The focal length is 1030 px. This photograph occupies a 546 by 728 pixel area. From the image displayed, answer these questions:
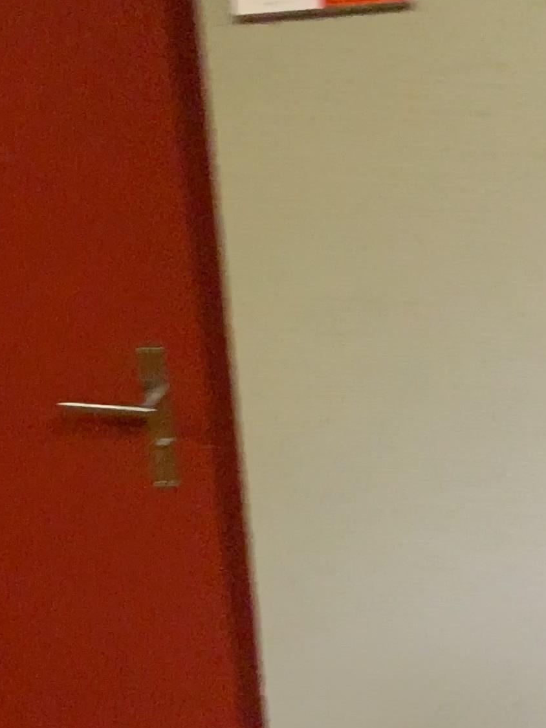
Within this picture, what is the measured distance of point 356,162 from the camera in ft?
4.22

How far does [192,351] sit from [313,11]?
0.48 metres

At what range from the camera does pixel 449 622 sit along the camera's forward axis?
1477 millimetres

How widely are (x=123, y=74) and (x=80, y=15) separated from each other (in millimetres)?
89

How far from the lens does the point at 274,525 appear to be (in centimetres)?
150

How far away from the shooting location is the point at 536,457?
1369mm

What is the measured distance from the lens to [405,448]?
1401 mm

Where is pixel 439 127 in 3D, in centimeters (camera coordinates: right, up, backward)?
(20, 29, -125)

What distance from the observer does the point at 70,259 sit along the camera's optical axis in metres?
1.44

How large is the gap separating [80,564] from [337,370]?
54cm

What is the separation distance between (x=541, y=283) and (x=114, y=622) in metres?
0.85

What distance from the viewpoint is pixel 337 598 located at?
59.3 inches

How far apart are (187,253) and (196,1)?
32cm

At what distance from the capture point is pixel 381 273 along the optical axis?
133cm

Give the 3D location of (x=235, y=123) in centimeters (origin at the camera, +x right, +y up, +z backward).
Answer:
(-5, 30, -131)

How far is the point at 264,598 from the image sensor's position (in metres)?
1.56

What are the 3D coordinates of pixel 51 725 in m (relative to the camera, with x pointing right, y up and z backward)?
(-0.37, -0.61, -1.73)
